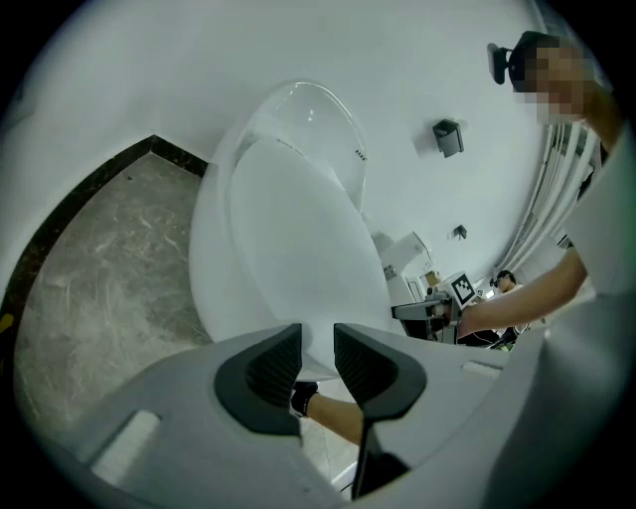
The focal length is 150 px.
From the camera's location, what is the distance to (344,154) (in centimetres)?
41.0

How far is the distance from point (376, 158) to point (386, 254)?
2.181ft

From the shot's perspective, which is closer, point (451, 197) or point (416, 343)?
point (416, 343)

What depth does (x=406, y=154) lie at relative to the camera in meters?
0.671

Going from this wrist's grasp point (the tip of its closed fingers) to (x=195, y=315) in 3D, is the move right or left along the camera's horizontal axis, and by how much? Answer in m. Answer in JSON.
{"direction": "left", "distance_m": 0.384}

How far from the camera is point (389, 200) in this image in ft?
2.990

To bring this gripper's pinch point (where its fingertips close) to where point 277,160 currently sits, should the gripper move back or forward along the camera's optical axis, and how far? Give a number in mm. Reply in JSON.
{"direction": "forward", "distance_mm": 107}

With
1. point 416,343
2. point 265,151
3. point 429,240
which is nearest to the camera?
point 416,343

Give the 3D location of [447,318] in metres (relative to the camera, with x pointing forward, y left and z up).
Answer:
(0.230, -0.262, -0.133)

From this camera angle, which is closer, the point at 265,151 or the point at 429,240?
the point at 265,151

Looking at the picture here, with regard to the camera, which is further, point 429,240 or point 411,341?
point 429,240

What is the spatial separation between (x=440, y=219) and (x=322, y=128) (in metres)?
1.329

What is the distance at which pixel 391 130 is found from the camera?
573 millimetres

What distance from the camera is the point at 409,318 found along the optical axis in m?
0.263

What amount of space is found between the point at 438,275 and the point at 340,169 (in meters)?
2.477

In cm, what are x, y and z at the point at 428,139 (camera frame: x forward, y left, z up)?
(59.5, -61.9, 62.8)

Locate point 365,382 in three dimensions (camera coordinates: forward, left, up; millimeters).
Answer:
(71, -29, -78)

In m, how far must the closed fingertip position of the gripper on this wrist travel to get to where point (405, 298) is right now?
0.959

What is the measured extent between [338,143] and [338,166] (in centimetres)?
7.0

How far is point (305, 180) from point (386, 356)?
266mm

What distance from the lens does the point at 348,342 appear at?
0.090m

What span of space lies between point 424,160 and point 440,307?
0.891m

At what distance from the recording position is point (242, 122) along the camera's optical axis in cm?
20.2

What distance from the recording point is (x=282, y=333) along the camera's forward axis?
90mm

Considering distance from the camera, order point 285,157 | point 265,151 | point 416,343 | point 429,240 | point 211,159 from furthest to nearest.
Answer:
point 429,240 > point 211,159 > point 285,157 > point 265,151 > point 416,343

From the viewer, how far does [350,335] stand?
0.292 feet

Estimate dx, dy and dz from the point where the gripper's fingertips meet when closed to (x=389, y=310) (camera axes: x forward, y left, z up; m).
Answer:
(0.181, -0.146, -0.071)
